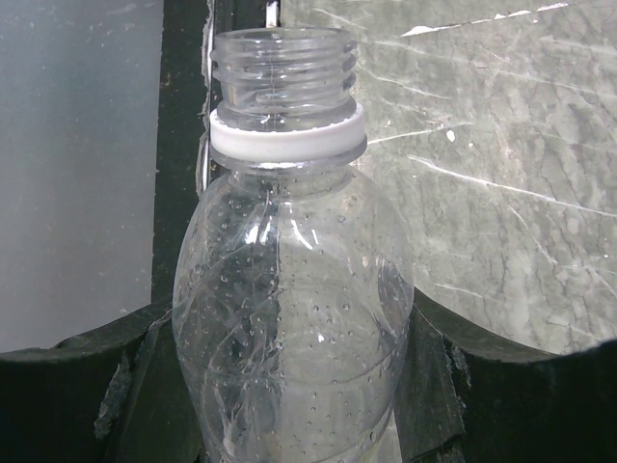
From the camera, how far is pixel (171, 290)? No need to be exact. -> 32cm.
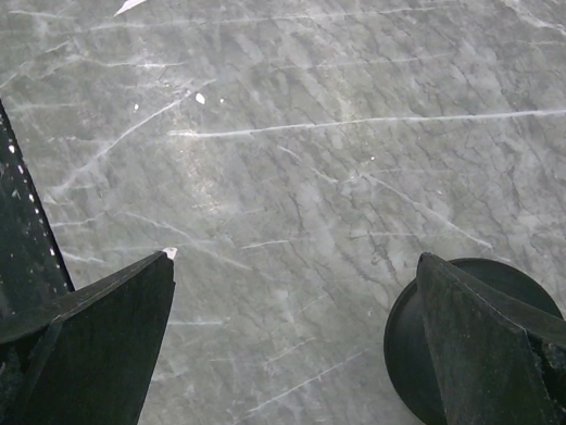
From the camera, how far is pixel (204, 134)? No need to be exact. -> 29cm.
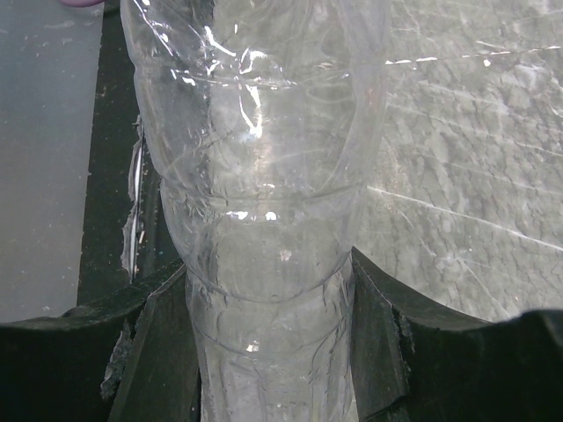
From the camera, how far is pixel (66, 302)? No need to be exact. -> 31cm.
